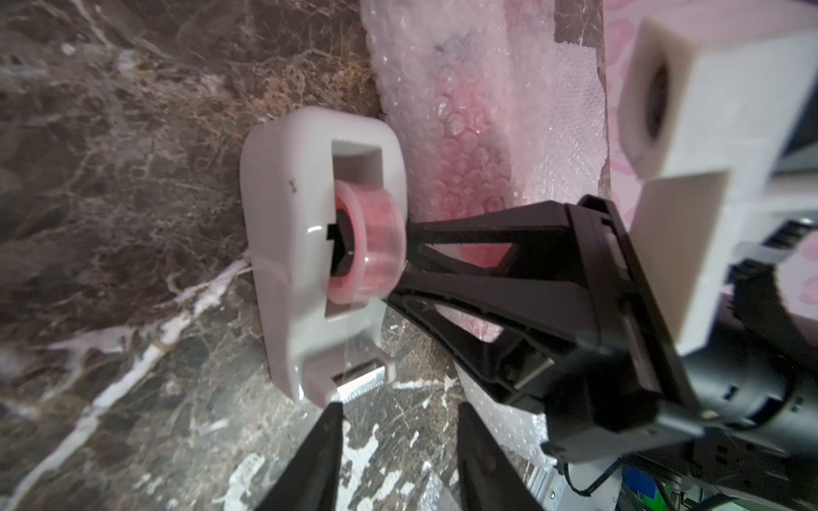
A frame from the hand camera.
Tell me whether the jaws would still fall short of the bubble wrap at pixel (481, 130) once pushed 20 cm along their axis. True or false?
false
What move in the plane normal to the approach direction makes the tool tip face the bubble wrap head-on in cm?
right 5, up 7
